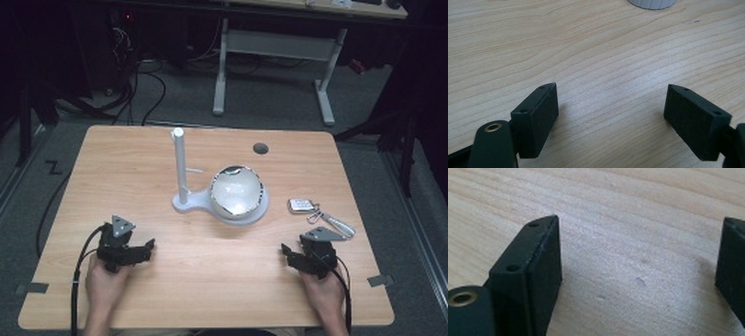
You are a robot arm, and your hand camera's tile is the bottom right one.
> Please give distance of the spot at pixel column 511, row 237 from the spot at pixel column 685, row 332. Measure in centimetres. Digits only.
7
> What distance separates the spot at pixel column 511, row 237 from the camera in centimetres? Digits only.
12
> Any idea how far the spot at pixel column 552, row 225 is from the spot at pixel column 606, row 303 in centimetres? Digits only.
3
> the spot at pixel column 469, row 258 further than 7 centimetres from cam
yes
